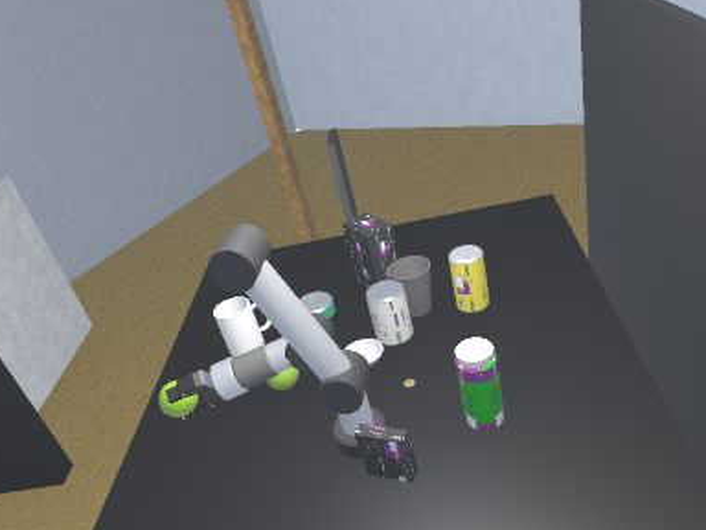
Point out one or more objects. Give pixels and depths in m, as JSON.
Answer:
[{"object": "box", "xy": [387, 451], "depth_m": 0.928}, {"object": "can", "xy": [390, 311], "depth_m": 1.206}, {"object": "mug", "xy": [239, 326], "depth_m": 1.299}]

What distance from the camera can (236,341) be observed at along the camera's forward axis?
1.313 m

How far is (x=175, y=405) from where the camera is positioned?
1.049 m

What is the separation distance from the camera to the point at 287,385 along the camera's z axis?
118.7 cm

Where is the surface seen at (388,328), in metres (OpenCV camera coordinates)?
(0.069, 0.122, 1.225)

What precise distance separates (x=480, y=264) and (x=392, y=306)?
0.626 feet

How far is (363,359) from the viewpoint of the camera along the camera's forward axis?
0.996m

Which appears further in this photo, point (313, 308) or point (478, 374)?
point (313, 308)

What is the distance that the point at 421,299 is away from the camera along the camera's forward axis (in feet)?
4.233

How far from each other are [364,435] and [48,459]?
1942 millimetres

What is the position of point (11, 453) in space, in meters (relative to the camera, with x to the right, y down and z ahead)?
(-1.279, 0.707, 2.370)

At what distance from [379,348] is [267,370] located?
0.266 metres

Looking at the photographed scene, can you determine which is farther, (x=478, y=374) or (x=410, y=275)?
(x=410, y=275)

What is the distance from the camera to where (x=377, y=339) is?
1266mm

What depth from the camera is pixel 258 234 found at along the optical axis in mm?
903

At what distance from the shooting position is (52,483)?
244.6cm

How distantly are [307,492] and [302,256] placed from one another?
2.575 ft
